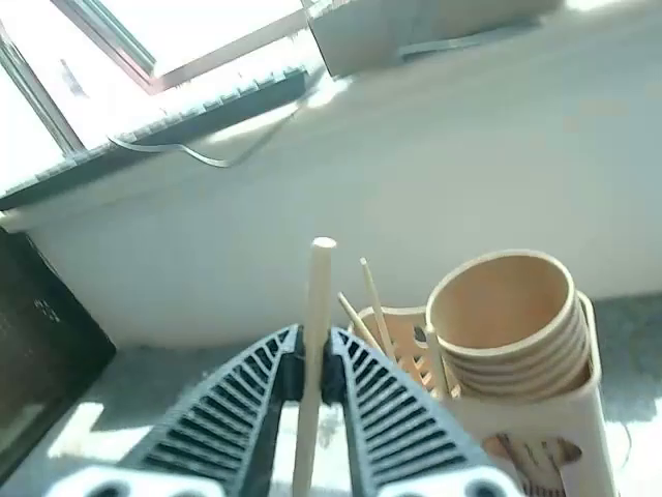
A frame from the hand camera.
Would you say pixel x=419, y=256 or the basket @ x=563, y=435 is farther from the camera?
I think pixel x=419, y=256.

Determine whether pixel x=191, y=146 is positioned farther from the camera than pixel x=20, y=377. Answer yes or no.
No

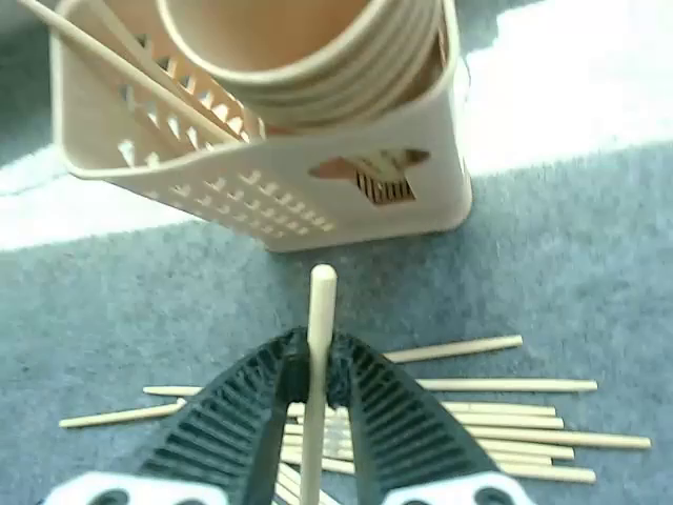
Would you say pixel x=282, y=137 or pixel x=172, y=445 is farther from the camera?
I think pixel x=282, y=137.

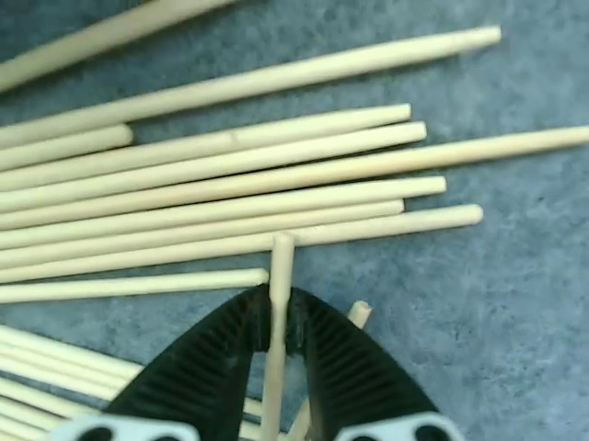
Would you say pixel x=510, y=425 or pixel x=76, y=194 is farther from the camera?
I think pixel x=510, y=425.

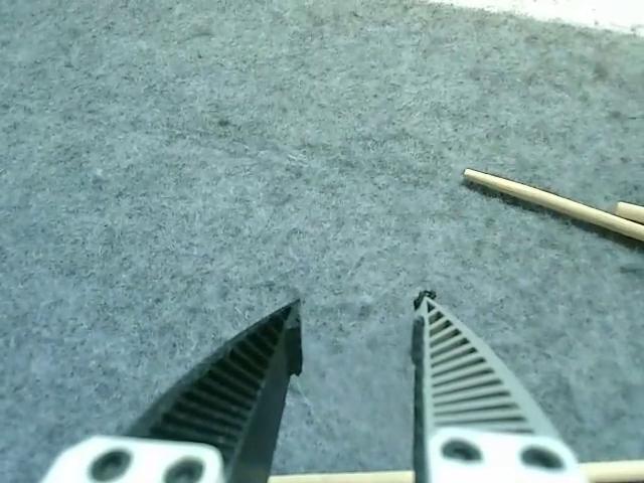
Would you say the chopstick @ x=552, y=202 or pixel x=211, y=65 is farther from the camera?
I think pixel x=211, y=65.

